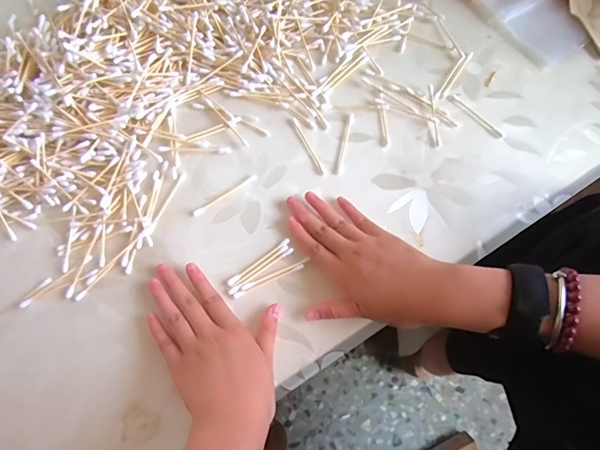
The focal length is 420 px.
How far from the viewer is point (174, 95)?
0.422m

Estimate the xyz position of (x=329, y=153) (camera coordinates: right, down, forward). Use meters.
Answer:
(0.030, -0.072, 0.418)

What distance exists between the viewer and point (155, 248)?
37.9cm

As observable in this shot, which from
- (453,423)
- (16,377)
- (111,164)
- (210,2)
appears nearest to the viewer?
(16,377)

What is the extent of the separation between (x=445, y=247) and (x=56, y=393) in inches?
14.23

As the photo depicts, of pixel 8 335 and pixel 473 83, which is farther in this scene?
pixel 473 83

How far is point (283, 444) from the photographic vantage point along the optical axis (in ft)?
2.073

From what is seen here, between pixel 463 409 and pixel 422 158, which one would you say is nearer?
pixel 422 158

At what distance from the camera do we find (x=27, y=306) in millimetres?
357

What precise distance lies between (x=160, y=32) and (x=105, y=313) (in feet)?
0.903

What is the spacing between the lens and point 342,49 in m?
0.439

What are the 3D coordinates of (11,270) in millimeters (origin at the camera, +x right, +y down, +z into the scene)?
(-256, 41, 369)

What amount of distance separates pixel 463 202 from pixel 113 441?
0.375m

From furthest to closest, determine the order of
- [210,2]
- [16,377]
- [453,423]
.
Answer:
[453,423], [210,2], [16,377]

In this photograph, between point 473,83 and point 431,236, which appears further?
point 473,83

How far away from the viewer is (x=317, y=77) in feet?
1.458

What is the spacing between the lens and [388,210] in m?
0.404

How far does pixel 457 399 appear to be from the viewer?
2.402 ft

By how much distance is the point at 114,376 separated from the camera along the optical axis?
34.9 cm

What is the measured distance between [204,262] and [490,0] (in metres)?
0.416

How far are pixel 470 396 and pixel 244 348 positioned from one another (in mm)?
572

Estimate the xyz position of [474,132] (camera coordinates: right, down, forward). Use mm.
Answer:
(180, -95, 430)

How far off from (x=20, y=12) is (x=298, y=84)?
315 millimetres
